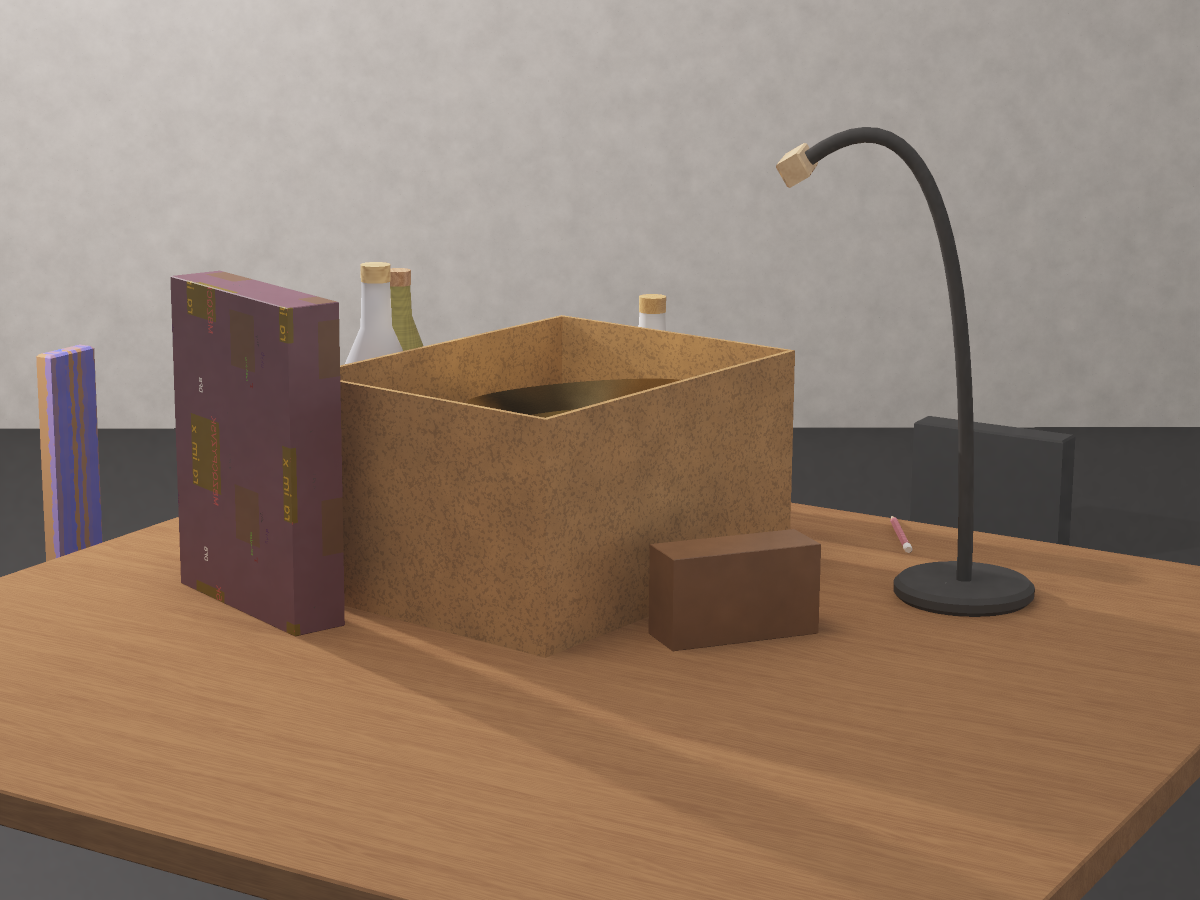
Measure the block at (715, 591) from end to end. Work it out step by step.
True size ~ 15.9 cm
Edges: (649, 598), (819, 581)
Size in pixels = sqrt((819 - 649)**2 + (598 - 581)**2) = 171 px
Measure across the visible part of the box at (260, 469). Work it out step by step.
True size ~ 32.1 cm
Edges: (254, 280), (265, 622)
Size in pixels = sqrt((265 - 254)**2 + (622 - 280)**2) = 342 px
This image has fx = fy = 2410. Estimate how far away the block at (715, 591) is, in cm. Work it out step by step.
Depth = focal length * true size / size in pixels = 2410 * 15.9 / 171 = 224.1 cm
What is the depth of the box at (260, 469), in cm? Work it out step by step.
Depth = focal length * true size / size in pixels = 2410 * 32.1 / 342 = 226.2 cm
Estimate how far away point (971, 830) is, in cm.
179.1
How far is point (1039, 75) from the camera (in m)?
5.659
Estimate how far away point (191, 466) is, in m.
2.332
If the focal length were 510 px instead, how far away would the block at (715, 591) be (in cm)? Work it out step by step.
Depth = focal length * true size / size in pixels = 510 * 15.9 / 171 = 47.4 cm
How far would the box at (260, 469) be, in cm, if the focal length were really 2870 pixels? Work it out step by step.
Depth = focal length * true size / size in pixels = 2870 * 32.1 / 342 = 269.4 cm
